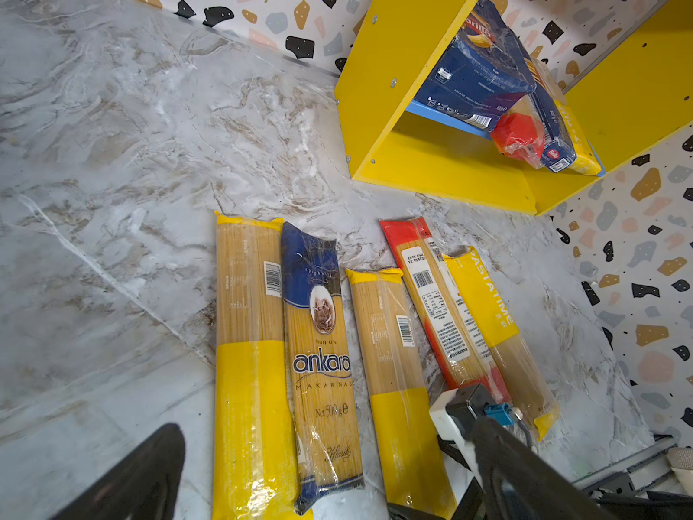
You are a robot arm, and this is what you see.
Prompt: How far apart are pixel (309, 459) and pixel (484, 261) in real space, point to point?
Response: 450 millimetres

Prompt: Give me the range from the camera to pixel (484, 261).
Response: 561 millimetres

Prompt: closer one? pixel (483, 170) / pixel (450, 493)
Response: pixel (450, 493)

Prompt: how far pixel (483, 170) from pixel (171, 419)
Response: 700 millimetres

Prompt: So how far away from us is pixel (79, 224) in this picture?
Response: 285 millimetres

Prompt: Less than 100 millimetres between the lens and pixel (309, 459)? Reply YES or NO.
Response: NO

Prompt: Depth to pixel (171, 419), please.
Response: 254 millimetres

